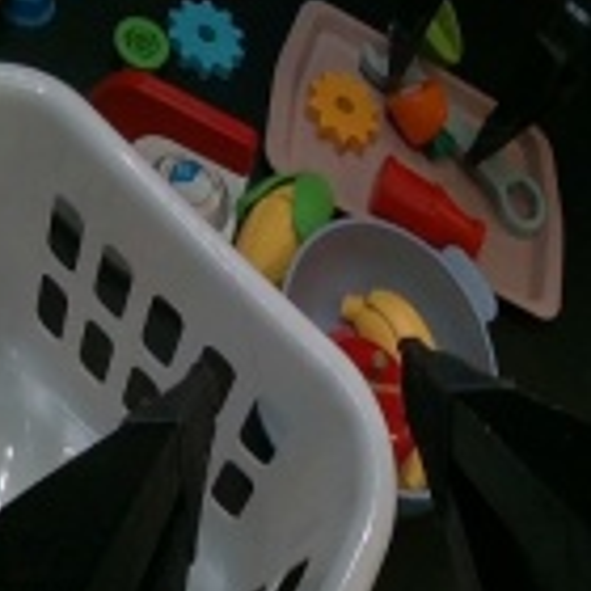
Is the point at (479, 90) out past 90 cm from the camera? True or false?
False
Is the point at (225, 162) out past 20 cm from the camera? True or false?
True
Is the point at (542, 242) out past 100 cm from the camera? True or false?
False
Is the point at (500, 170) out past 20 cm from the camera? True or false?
True
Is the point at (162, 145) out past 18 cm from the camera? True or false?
True
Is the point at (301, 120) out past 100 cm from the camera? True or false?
False
